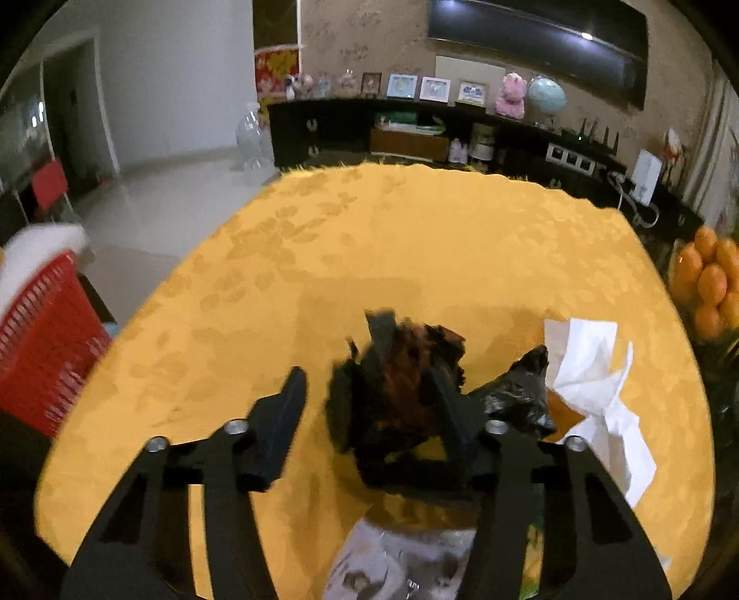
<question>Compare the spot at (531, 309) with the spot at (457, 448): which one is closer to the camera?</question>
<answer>the spot at (457, 448)</answer>
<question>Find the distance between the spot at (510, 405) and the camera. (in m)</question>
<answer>~0.104 m</answer>
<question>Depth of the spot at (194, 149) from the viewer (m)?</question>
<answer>~1.842 m</answer>
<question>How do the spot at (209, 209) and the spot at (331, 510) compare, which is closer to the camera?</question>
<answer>the spot at (331, 510)</answer>
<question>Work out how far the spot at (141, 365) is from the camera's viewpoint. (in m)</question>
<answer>~0.163 m</answer>
